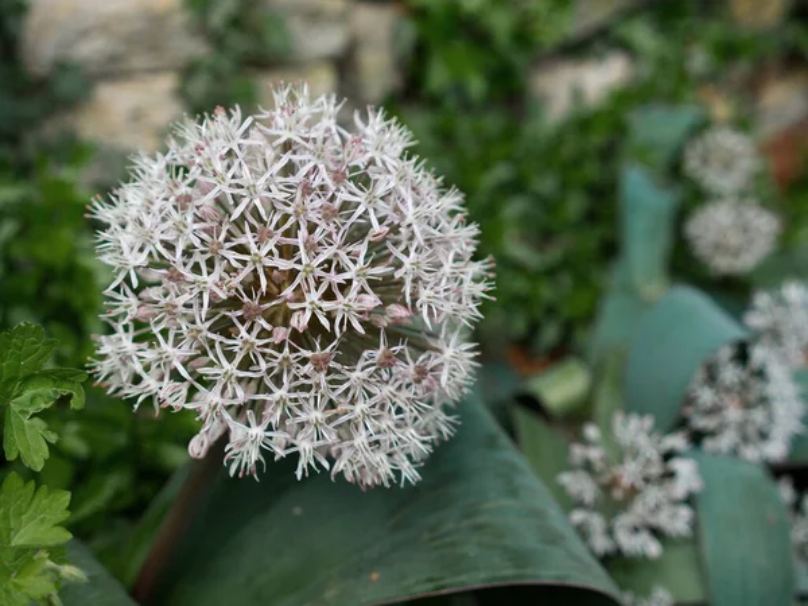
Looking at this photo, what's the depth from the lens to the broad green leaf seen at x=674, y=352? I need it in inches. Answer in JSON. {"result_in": 22}
